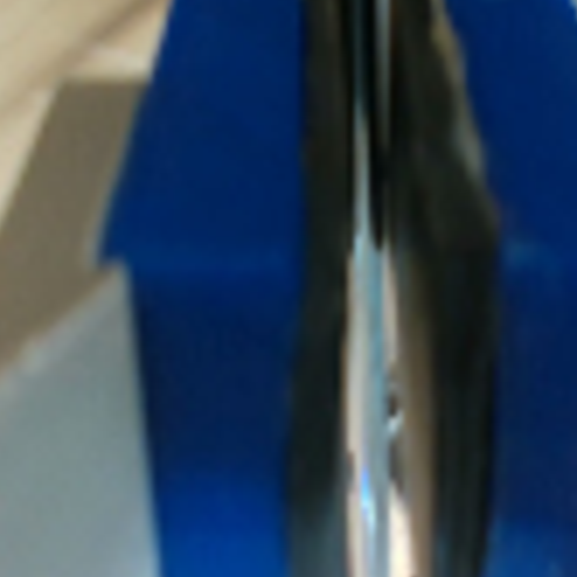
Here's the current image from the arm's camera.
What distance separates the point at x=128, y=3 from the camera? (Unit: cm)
17.6

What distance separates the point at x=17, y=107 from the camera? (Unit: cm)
16.4

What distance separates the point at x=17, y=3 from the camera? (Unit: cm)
15.8

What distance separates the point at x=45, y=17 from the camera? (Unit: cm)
16.3

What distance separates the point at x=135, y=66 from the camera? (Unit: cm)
18.1

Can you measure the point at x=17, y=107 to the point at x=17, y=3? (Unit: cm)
1.4

